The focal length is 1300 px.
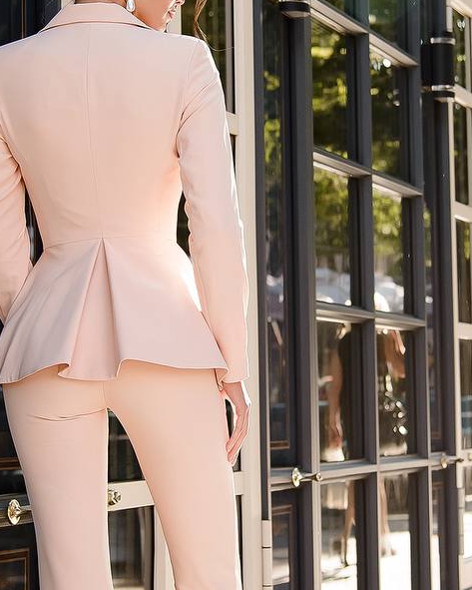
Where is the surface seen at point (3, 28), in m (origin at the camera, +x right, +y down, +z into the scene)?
(-0.50, -0.57, 2.86)

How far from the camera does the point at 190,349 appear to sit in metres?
2.30

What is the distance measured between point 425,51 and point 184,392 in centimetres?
346

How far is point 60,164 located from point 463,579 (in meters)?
3.70

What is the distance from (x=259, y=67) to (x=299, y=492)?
4.36 ft

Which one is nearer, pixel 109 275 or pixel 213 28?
pixel 109 275

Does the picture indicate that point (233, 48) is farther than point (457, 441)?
No

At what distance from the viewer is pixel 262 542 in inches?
150

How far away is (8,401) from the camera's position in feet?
7.85

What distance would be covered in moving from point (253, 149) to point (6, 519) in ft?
5.29

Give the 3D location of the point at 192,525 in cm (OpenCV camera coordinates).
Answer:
(-8, 43, 238)

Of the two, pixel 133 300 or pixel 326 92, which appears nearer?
pixel 133 300

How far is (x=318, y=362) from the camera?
14.2 ft

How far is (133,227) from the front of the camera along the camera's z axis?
2.36 meters

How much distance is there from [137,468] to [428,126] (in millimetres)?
2778

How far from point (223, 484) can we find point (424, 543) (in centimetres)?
282

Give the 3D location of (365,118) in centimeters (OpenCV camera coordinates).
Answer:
(47, -64, 481)

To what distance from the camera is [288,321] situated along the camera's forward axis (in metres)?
4.16

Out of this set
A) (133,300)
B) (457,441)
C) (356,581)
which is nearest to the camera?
(133,300)

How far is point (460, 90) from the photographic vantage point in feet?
19.4

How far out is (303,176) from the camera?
13.8ft

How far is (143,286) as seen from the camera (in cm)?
230

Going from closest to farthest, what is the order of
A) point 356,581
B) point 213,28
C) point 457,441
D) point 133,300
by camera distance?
point 133,300, point 213,28, point 356,581, point 457,441
